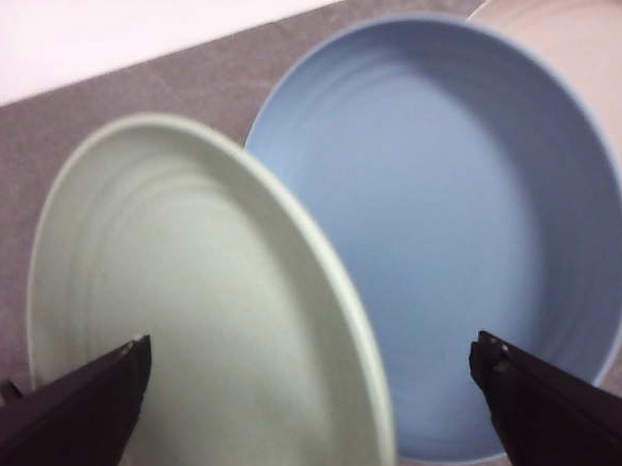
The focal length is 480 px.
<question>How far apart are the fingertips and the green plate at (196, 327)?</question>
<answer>Approximately 0.072 m.</answer>
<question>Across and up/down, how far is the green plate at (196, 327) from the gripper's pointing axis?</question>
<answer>0.046 m left, 0.022 m down.</answer>
